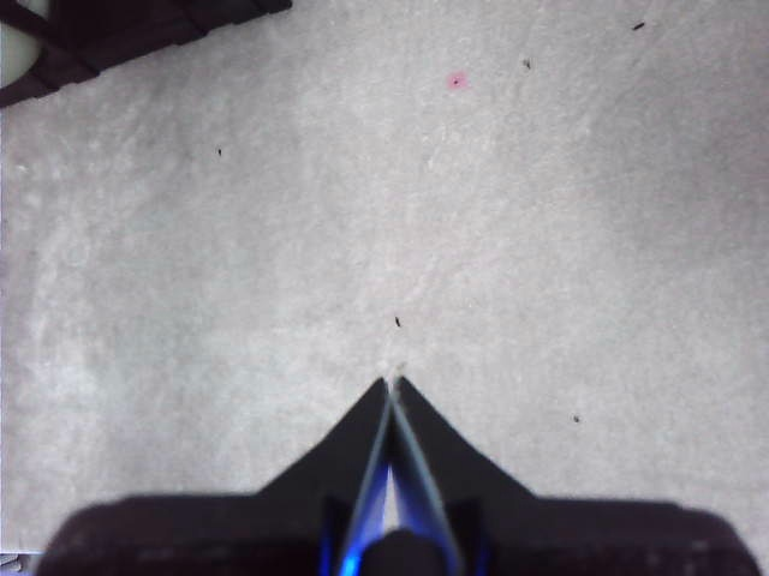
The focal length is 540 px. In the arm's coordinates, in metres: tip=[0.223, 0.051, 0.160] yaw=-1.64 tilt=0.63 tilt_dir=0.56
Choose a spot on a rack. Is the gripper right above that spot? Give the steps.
Rack: pixel (119, 30)
Going straight down, the gripper lands at: (510, 374)
Offset right in the picture: about -0.246 m
Offset up in the picture: about 0.220 m
Picture right, in the arm's axes = (cos(yaw), sin(yaw)) = (cos(-1.64), sin(-1.64)) = (-0.069, -0.998)
Picture up, in the arm's axes = (-sin(yaw), cos(yaw)) = (0.998, -0.069)
Move = offset right * picture right + offset up * picture up = -0.246 * (-0.069, -0.998) + 0.220 * (0.998, -0.069) = (0.237, 0.230) m
Target = tip + move = (0.223, 0.051) + (0.237, 0.230) = (0.460, 0.281) m
Distance to move = sqrt(0.237^2 + 0.230^2) = 0.330 m
Lined up (within 0.02 m)? 0.330 >= 0.02, so no
